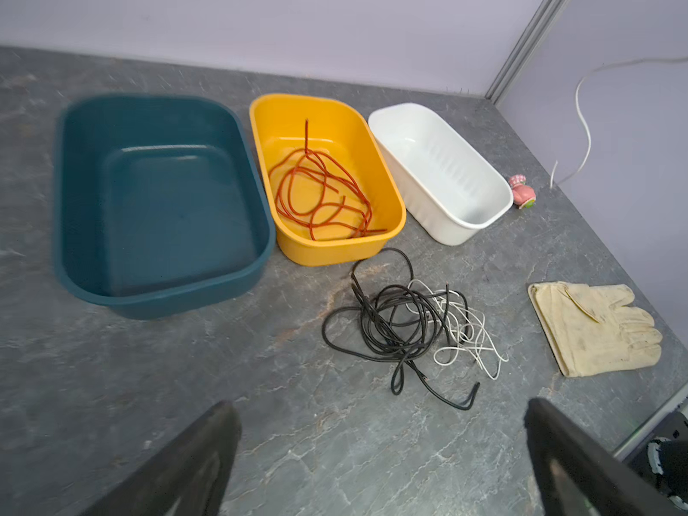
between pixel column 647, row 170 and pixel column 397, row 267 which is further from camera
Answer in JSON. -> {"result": "pixel column 647, row 170"}
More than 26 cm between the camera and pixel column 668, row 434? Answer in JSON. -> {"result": true}
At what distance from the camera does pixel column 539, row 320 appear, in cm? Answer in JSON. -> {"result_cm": 40.7}
